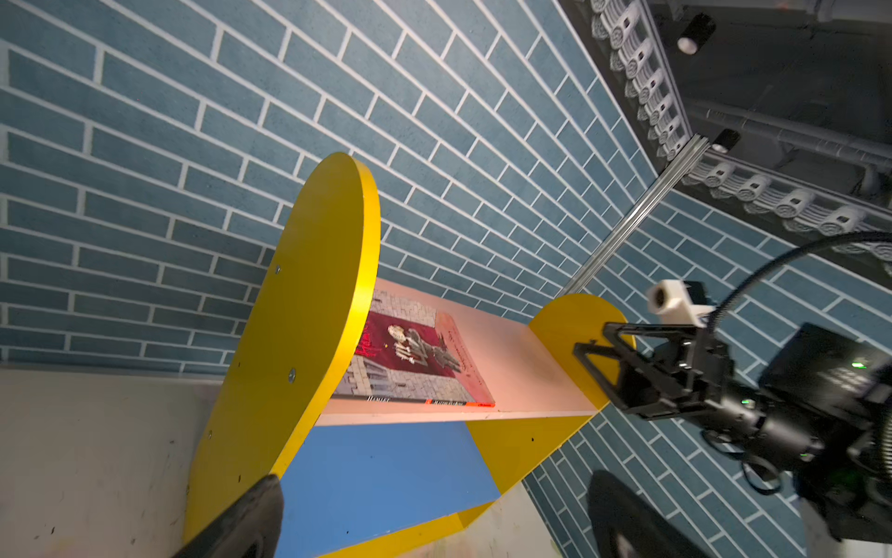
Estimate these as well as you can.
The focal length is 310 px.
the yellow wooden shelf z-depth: 23.6cm.
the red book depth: 31.8cm.
